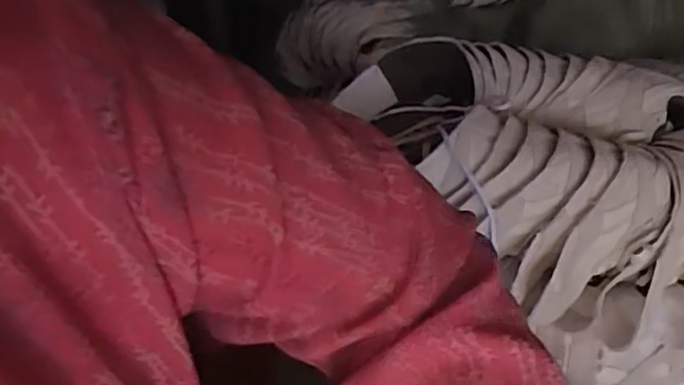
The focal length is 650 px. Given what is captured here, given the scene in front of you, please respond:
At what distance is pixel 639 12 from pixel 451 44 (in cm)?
47.3

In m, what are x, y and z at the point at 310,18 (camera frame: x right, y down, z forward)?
(-0.046, -0.274, 1.038)

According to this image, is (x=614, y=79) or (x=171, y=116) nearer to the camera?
(x=171, y=116)

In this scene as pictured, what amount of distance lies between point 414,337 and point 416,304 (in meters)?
0.013

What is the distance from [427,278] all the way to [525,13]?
80.3cm

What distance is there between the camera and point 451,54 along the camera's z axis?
2.324 feet

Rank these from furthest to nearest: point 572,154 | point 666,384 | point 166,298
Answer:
point 666,384 → point 572,154 → point 166,298

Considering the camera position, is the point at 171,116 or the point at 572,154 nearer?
the point at 171,116

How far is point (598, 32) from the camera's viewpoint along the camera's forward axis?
999 millimetres

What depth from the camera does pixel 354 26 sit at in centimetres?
99.7

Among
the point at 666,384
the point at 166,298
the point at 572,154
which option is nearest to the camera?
the point at 166,298

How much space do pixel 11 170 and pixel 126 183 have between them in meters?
0.028

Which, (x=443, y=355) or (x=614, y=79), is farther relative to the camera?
(x=614, y=79)

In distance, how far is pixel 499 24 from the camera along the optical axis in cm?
96.8

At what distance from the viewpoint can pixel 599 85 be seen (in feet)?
2.156

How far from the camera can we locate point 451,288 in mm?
262

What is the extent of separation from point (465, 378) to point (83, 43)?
0.171 meters

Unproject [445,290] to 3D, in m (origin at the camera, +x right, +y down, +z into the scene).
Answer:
(0.042, 0.039, 0.262)

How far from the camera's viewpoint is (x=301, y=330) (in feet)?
0.930

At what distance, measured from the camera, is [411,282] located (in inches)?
10.39

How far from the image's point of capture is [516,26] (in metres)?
0.987

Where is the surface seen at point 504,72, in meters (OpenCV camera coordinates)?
(0.176, -0.129, 0.682)
